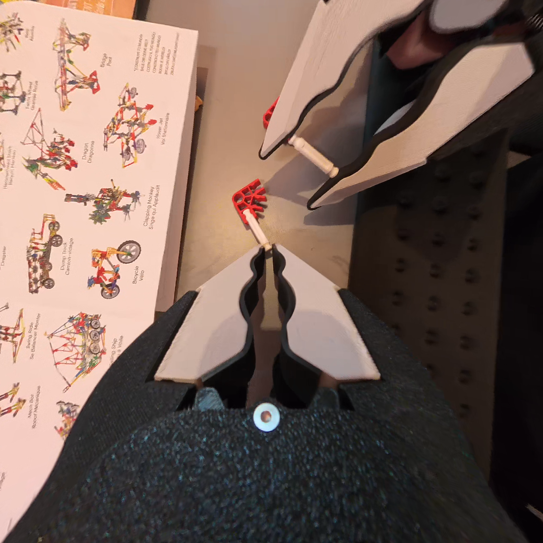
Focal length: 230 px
> what depth is the surface at (x=28, y=471) at
In cm, please.
13.1
> Give me the depth of the surface at (x=458, y=186). In cm, please.
15.4
> nearer the camera? the surface at (x=434, y=282) or the surface at (x=165, y=381)
surface at (x=165, y=381)
> Need the farther of the surface at (x=400, y=128) and the surface at (x=123, y=345) from the camera.
surface at (x=123, y=345)
> What's the depth to the surface at (x=473, y=417) in cm?
14.4
> Using depth, how far is the surface at (x=434, y=282) from the surface at (x=473, y=417) in cm?
8.8
> Say how far the surface at (x=28, y=471) is from the surface at (x=400, y=128). In cm, please.
27.2
